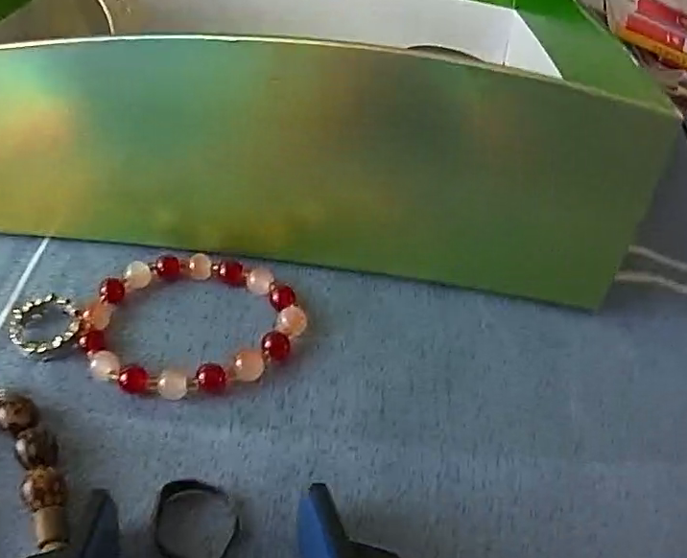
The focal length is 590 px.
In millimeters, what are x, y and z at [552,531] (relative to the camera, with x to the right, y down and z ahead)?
(54, 59, 130)

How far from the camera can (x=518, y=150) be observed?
14.9 cm

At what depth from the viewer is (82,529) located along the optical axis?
0.301 ft

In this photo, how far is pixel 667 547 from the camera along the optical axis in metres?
0.13

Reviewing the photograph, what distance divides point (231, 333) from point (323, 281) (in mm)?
34

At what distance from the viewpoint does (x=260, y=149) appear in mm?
156

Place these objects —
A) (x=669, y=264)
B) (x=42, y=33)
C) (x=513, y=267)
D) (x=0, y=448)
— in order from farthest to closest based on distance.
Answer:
1. (x=42, y=33)
2. (x=669, y=264)
3. (x=513, y=267)
4. (x=0, y=448)

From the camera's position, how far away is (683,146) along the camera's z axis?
0.28 m

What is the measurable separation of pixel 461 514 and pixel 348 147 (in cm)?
9.6

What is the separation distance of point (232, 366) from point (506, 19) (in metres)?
0.27

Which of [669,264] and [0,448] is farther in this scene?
[669,264]

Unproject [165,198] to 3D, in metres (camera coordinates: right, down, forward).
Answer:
(-0.052, -0.025, 0.170)

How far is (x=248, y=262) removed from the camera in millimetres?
184

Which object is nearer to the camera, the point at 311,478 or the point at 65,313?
the point at 311,478

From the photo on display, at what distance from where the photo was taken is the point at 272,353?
6.12 inches

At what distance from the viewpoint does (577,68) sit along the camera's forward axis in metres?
0.22

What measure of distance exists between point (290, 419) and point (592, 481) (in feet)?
0.27
